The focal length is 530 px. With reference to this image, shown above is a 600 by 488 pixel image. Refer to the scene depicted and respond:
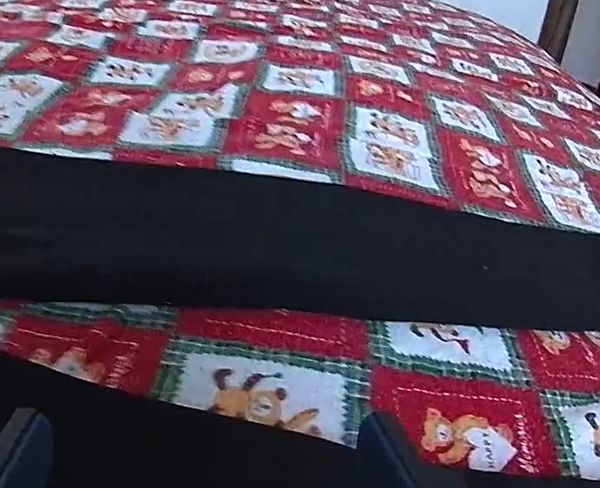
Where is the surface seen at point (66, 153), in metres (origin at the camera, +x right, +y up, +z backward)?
(-0.178, 0.072, -0.378)

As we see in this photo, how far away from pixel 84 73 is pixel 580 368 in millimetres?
539

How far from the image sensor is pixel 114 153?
0.392 m

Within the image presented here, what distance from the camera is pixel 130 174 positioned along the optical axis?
1.138ft

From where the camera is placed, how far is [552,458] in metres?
0.218

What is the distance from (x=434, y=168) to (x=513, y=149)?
0.498 ft

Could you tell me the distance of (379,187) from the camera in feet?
1.339

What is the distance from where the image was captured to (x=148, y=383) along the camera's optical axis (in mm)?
215

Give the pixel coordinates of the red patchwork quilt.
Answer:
(283,97)

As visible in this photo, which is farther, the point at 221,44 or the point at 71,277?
the point at 221,44

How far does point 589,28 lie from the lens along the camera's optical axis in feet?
11.836

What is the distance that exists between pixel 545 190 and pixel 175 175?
35.8 centimetres

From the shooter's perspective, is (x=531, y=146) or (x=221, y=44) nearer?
(x=531, y=146)

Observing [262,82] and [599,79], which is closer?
[262,82]

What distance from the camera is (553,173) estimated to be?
52.9 cm

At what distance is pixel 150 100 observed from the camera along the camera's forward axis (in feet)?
1.595

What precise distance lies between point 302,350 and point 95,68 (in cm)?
44.3

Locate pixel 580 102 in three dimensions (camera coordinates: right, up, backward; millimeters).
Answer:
(508, 251, -829)
